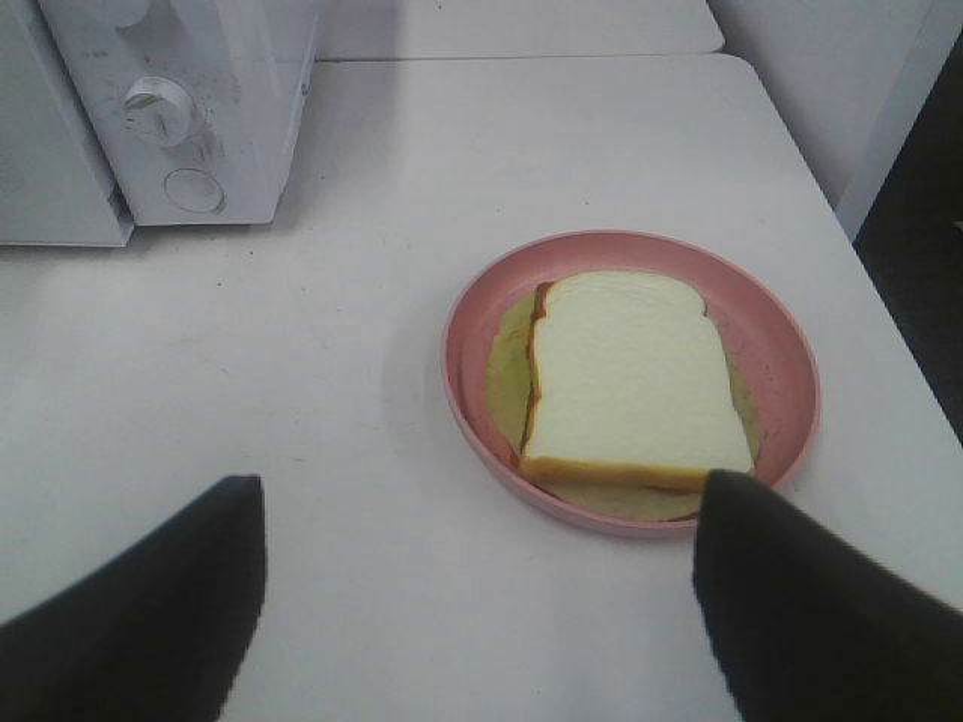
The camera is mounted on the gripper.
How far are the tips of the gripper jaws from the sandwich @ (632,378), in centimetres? About 27.5 cm
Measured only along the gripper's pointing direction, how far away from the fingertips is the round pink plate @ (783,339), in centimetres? About 30.5 cm
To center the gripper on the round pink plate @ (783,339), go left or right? Right
